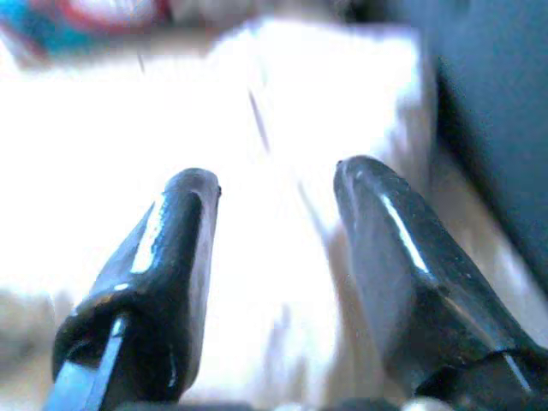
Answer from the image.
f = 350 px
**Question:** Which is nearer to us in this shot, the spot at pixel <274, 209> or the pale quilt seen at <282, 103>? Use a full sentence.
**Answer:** Between the spot at pixel <274, 209> and the pale quilt seen at <282, 103>, the one closer to the camera is the spot at pixel <274, 209>.

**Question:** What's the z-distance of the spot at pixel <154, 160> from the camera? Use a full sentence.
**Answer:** The spot at pixel <154, 160> has a depth from the camera of 35.7 cm.

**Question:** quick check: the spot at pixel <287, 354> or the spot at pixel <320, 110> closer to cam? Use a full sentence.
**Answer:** Between the spot at pixel <287, 354> and the spot at pixel <320, 110>, the one more in the foreground is the spot at pixel <287, 354>.

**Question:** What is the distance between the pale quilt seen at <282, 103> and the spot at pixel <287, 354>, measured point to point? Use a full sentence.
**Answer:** The distance separating the pale quilt seen at <282, 103> and the spot at pixel <287, 354> is roughly 26.5 cm.

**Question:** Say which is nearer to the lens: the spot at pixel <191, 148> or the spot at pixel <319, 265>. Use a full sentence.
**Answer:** The spot at pixel <191, 148> and the spot at pixel <319, 265> differ in depth, and the closer of them is the spot at pixel <319, 265>.

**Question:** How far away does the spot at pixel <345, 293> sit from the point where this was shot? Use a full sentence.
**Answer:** From the lens, the spot at pixel <345, 293> is about 22.6 cm away.

